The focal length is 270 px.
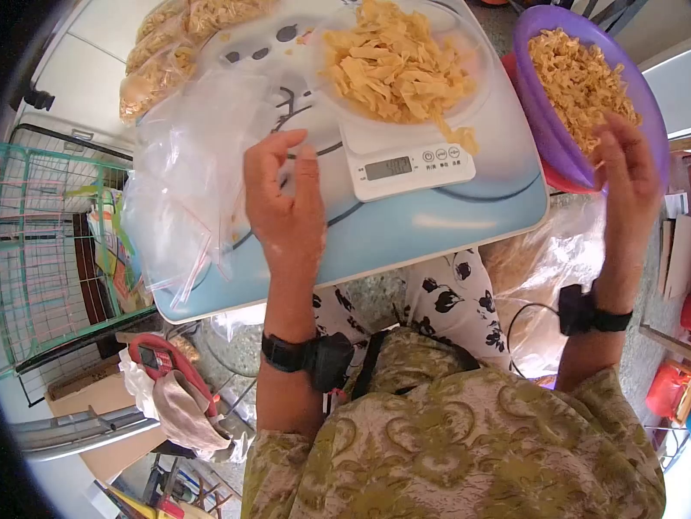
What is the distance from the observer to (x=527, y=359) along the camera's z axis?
16.41 inches

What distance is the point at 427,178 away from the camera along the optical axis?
26.0cm

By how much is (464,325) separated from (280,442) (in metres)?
0.288

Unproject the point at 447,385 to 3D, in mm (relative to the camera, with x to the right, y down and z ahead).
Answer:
(105, 135, 246)

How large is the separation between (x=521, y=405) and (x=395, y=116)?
28.9 cm

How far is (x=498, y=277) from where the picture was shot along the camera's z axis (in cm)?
42.8

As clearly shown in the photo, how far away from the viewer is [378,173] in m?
0.264

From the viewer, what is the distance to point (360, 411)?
0.799ft

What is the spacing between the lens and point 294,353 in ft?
0.840

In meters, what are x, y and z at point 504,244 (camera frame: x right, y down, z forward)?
(0.282, -0.027, 0.416)

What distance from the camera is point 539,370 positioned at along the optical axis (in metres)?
0.405

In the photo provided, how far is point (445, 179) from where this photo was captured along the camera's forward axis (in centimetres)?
26.0

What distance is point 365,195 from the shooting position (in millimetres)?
267

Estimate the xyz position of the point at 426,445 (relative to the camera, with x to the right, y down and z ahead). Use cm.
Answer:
(6.8, 17.0, 19.2)

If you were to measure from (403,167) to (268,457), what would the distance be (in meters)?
0.343
